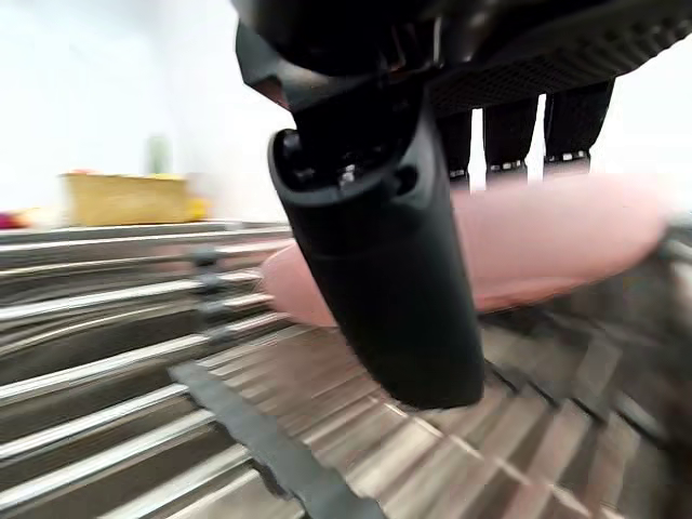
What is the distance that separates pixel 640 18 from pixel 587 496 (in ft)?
0.586

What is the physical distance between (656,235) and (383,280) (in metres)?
0.108

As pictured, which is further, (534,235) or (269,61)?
(534,235)

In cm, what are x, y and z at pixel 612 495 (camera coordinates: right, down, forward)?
(11.3, 10.1, 14.0)

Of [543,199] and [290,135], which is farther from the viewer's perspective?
[543,199]

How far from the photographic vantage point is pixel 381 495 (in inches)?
5.57

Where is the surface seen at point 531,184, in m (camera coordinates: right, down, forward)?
(0.050, -0.023, 0.092)

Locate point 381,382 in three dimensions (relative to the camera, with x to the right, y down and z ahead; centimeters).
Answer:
(0.6, 2.5, 6.9)

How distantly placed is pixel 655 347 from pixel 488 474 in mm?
96

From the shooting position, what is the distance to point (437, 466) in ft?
0.514

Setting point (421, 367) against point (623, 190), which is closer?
point (421, 367)

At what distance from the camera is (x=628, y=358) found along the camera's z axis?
0.148 meters

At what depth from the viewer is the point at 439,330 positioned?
6.0 centimetres

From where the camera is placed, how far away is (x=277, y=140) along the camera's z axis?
0.050 metres

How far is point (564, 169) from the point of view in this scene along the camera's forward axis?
9.3 cm

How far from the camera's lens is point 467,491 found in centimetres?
14.6

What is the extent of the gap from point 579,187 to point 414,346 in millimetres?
72

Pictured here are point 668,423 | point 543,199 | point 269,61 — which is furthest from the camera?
point 668,423

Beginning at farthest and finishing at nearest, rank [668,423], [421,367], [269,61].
[668,423] → [421,367] → [269,61]

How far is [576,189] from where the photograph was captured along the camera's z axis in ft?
0.306

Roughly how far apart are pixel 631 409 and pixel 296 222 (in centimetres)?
17.3

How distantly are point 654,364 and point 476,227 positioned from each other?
0.118m

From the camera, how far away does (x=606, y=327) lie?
0.155m
